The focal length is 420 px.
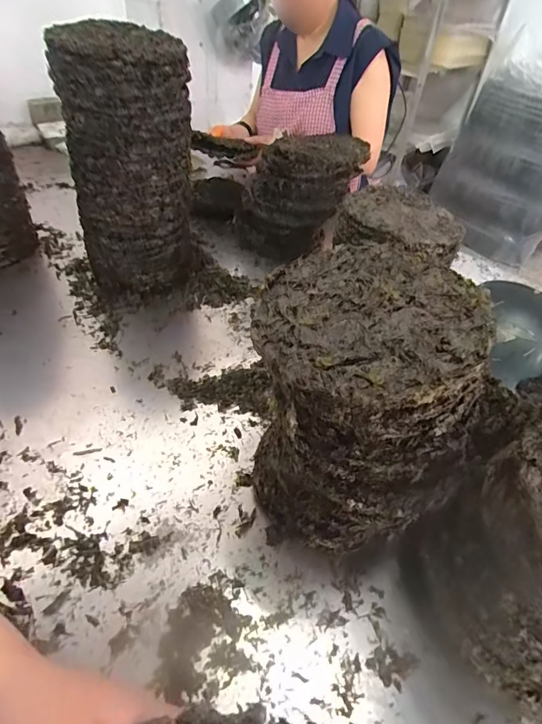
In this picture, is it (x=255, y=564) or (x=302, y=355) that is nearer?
(x=302, y=355)

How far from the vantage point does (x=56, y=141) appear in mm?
1299

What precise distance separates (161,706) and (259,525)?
281 millimetres

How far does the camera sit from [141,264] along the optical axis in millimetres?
821

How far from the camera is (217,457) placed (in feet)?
1.888

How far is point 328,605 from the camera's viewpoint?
1.486ft

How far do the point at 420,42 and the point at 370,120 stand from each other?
5.509ft

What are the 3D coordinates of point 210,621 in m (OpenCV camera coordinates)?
(-0.062, 0.265, 0.431)

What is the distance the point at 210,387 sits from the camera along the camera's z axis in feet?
2.149

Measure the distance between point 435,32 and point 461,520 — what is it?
253.5cm

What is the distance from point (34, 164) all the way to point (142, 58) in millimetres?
834

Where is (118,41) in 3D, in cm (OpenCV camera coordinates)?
(-21.9, -45.9, 60.4)

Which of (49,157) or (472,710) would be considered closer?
(472,710)

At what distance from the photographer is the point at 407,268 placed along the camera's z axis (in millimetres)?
403

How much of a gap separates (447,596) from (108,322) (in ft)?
2.161

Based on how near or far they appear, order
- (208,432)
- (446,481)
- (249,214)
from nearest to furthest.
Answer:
(446,481) < (208,432) < (249,214)

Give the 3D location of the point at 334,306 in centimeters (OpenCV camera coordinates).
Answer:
(5.6, -4.8, 36.9)

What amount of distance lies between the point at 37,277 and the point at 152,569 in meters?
0.659

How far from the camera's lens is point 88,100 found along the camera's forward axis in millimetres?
600

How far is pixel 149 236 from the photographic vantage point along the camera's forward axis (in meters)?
0.750

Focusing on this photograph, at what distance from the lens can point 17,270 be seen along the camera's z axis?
0.877 m

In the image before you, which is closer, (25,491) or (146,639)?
(146,639)

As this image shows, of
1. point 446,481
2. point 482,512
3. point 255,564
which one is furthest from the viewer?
point 255,564
